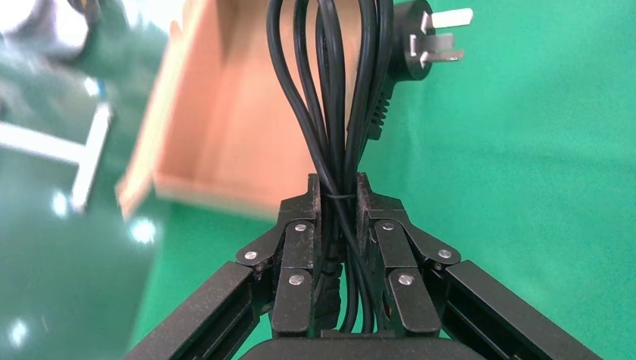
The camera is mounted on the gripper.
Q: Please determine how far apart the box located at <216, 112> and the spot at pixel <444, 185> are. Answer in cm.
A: About 26.9cm.
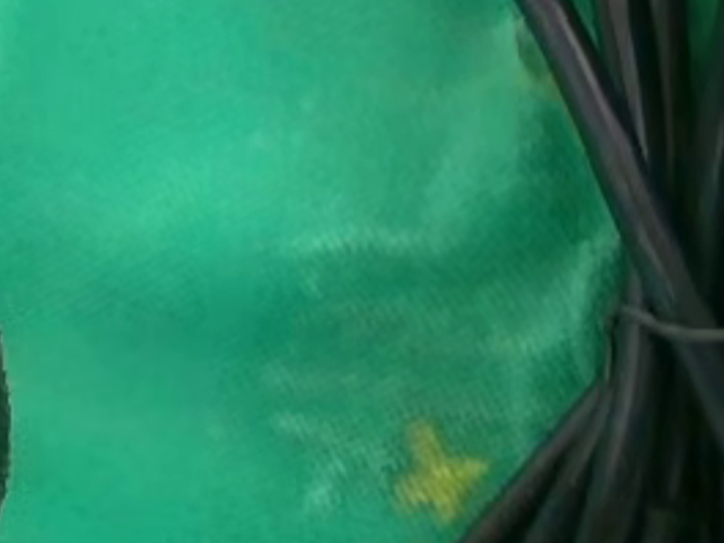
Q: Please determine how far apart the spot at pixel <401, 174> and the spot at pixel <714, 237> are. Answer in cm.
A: About 4.3cm.
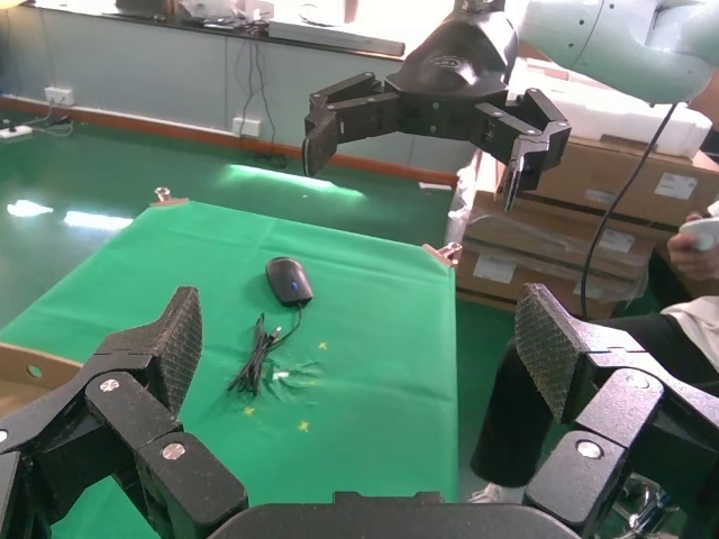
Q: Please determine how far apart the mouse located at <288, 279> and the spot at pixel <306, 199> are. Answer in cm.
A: About 195.7cm.
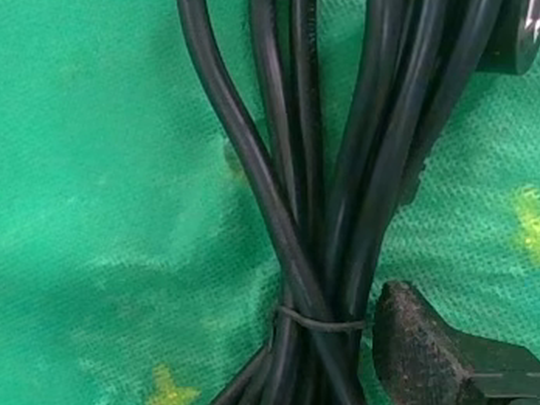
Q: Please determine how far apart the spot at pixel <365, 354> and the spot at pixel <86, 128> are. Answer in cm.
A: About 8.6cm.
